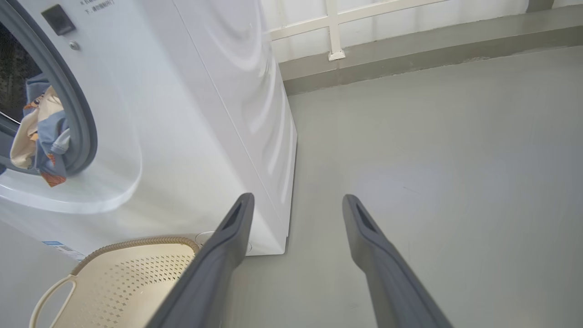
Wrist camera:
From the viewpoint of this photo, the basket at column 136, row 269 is 43.0 cm away.
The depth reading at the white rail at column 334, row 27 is 77.0 cm.
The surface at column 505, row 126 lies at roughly 48.3 cm from the camera.
